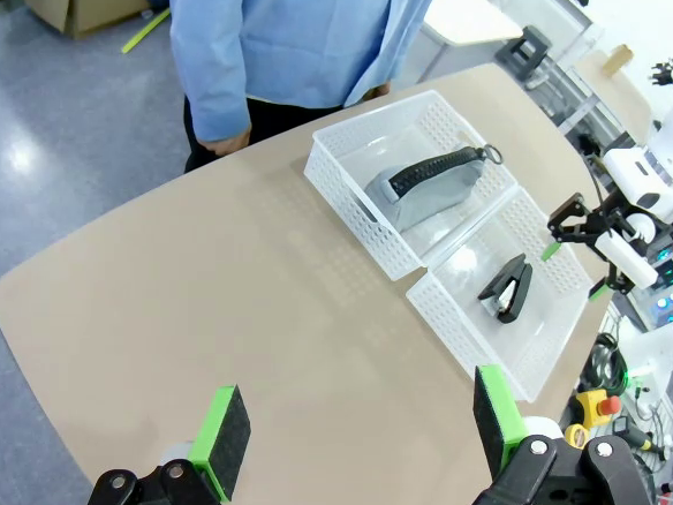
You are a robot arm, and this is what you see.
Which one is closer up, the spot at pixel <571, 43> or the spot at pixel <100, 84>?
Looks like the spot at pixel <100, 84>.
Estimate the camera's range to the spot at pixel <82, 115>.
1.46 metres, roughly.
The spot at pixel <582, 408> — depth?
The camera is 0.73 metres from the spot at pixel <582, 408>.
